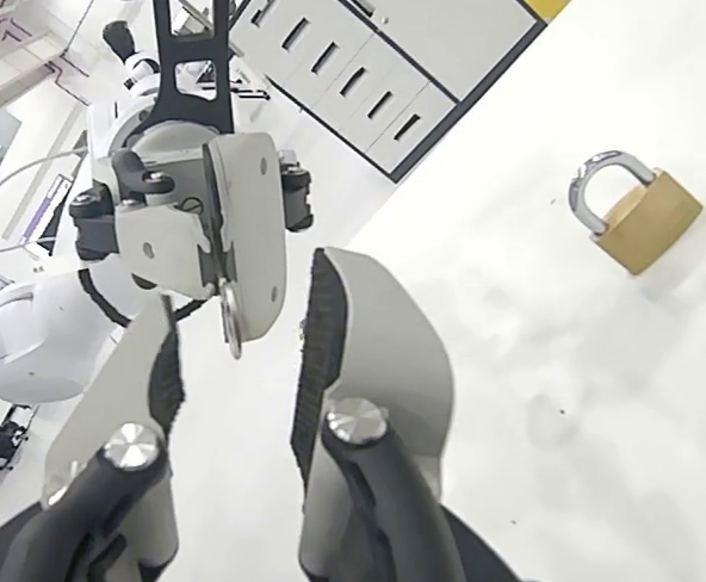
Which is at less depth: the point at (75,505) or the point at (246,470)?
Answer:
The point at (75,505)
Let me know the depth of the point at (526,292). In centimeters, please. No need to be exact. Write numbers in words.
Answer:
Thirty-nine centimetres
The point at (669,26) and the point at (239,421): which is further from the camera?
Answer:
The point at (239,421)
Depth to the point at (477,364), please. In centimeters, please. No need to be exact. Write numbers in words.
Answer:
Thirty-eight centimetres
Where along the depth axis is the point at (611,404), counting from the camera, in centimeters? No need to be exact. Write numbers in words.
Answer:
Thirty centimetres
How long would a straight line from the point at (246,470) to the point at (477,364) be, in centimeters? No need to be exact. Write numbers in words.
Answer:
Twenty-seven centimetres
